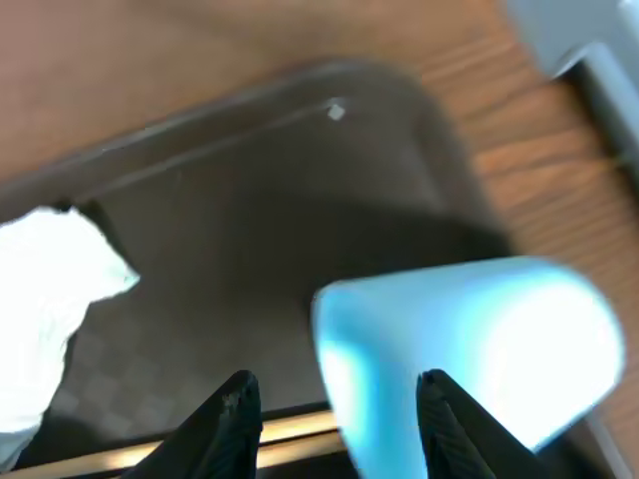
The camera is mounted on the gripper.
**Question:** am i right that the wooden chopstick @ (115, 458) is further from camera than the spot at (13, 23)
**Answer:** No

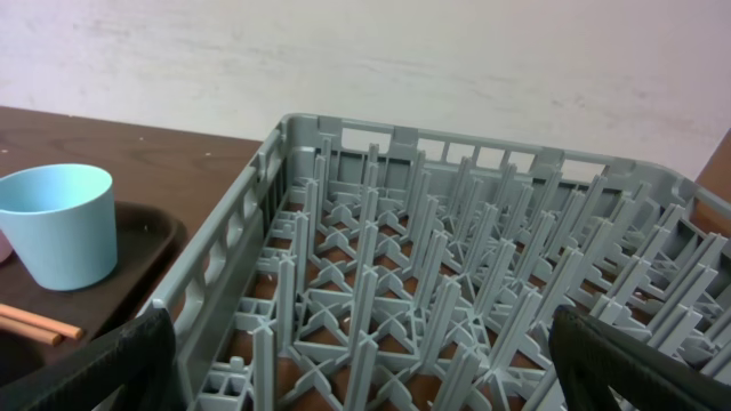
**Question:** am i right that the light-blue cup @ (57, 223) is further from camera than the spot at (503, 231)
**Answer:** No

